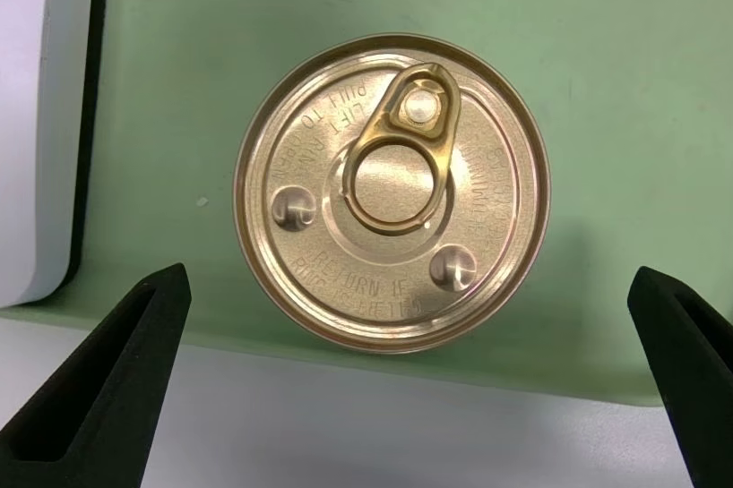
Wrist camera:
If the gold tin lid located at (393, 192) rested centered on top of the gold pull-tab lid located at (413, 121), would it hide the gold pull-tab lid located at (413, 121) from a camera looking straight down?

yes

In a smallest-to-largest lineup, would putting the gold tin lid located at (393, 192) before the gold pull-tab lid located at (413, 121) be a mistake?

yes

